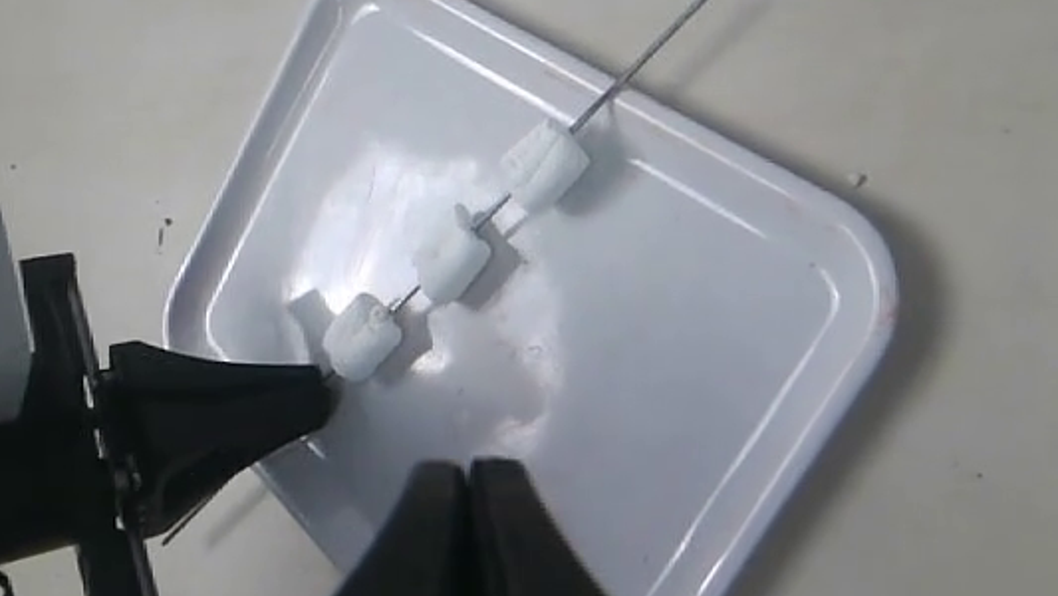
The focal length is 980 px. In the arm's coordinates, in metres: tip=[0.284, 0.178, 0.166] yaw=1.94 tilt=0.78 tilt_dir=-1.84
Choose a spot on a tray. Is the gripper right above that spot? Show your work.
Tray: pixel (663, 340)
Spot straight below the gripper: (878, 437)
Error right in the picture: about -0.060 m
Error up in the picture: about 0.025 m
Picture right, in the arm's axes = (cos(yaw), sin(yaw)) = (cos(1.94), sin(1.94)) = (-0.361, 0.933)
Picture up, in the arm's axes = (-sin(yaw), cos(yaw)) = (-0.933, -0.361)
Move = error right * picture right + error up * picture up = -0.060 * (-0.361, 0.933) + 0.025 * (-0.933, -0.361) = (-0.002, -0.065) m
New position = tip + move = (0.284, 0.178) + (-0.002, -0.065) = (0.282, 0.113) m
Length of the move = sqrt((-0.002)^2 + (-0.065)^2) = 0.065 m
Lined up (within 0.02 m)? 0.065 >= 0.02, so no
